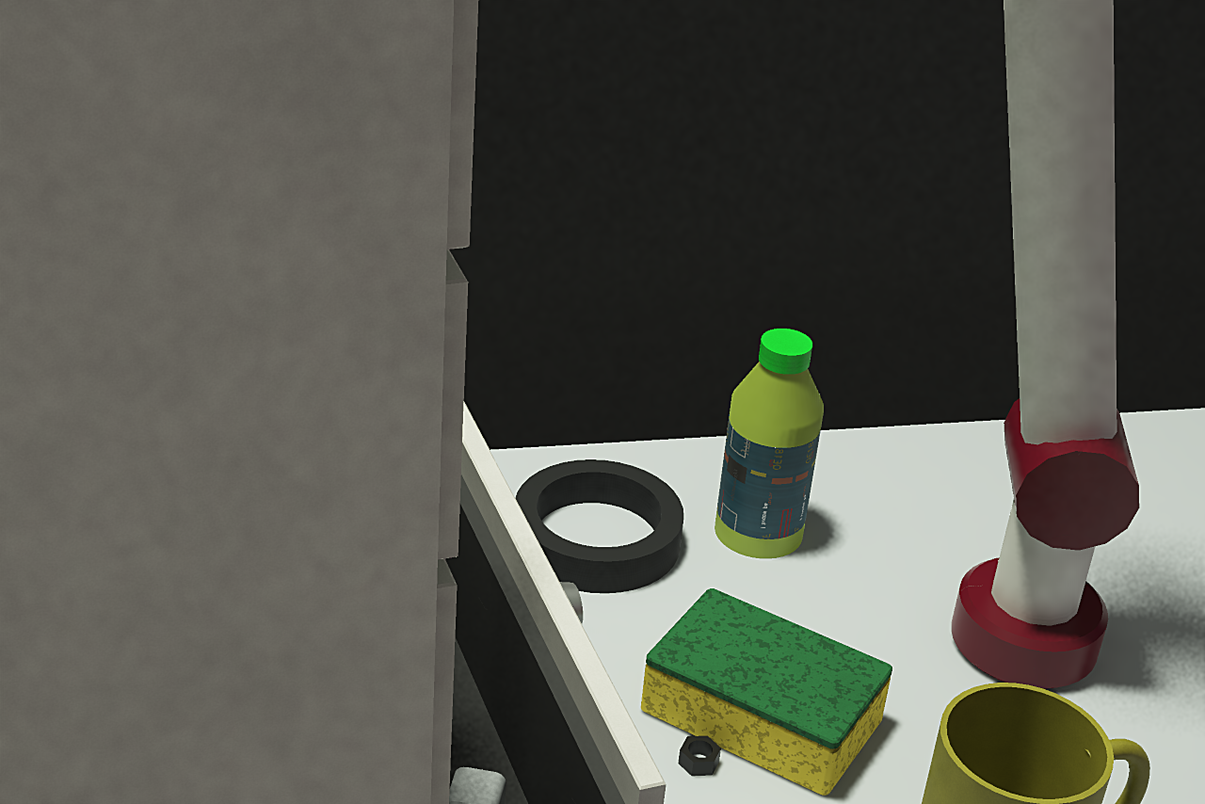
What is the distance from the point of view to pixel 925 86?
1305 millimetres

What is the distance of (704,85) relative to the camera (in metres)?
1.27

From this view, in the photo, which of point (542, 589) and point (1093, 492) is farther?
point (1093, 492)

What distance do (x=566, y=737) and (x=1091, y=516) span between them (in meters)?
0.32

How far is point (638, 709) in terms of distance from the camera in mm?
991

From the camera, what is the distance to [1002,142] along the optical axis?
4.412 feet

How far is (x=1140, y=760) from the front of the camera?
0.87 meters

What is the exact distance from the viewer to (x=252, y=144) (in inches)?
20.99

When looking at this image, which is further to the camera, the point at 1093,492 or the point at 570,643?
the point at 1093,492

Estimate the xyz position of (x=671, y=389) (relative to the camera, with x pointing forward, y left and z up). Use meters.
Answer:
(1.407, -0.054, 0.010)

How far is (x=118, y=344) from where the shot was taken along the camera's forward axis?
21.79 inches

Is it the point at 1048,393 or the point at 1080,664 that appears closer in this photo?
the point at 1048,393

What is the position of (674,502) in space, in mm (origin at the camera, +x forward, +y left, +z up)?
(1113, -44, -61)

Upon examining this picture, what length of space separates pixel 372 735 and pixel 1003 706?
1.145 feet

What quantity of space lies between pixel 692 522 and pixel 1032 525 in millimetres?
239

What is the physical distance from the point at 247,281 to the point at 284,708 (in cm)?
17.8

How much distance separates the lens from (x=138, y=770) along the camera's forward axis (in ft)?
2.13
